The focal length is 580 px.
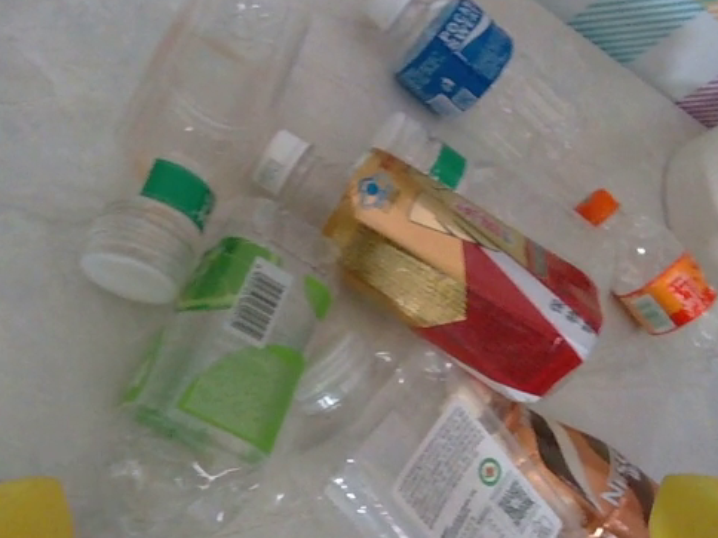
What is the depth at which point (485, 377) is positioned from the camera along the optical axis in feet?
0.938

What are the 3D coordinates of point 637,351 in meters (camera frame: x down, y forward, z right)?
(0.064, 0.445, 0.214)

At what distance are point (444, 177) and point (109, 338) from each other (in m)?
0.188

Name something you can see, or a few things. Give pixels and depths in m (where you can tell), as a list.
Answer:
- green-labelled bottle (227, 347): 0.210 m
- clear white-labelled bottle (482, 516)

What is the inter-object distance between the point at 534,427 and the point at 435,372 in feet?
0.248

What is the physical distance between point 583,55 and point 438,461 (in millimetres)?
443

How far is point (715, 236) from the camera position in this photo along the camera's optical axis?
1.569 ft

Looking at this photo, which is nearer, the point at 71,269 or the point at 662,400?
the point at 71,269

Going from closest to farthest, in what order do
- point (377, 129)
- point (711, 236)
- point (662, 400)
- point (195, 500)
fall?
point (195, 500), point (377, 129), point (662, 400), point (711, 236)

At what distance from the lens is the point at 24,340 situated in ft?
0.740

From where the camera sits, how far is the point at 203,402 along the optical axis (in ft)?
0.652

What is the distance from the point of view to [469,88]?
0.361m

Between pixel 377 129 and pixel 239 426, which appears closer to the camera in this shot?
pixel 239 426

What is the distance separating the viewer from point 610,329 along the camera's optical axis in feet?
1.427

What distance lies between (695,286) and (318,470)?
1.003ft

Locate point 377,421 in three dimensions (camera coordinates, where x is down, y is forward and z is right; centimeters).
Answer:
(6.6, 24.8, 0.8)

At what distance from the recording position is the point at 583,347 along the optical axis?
265 mm

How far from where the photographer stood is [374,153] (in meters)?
0.280
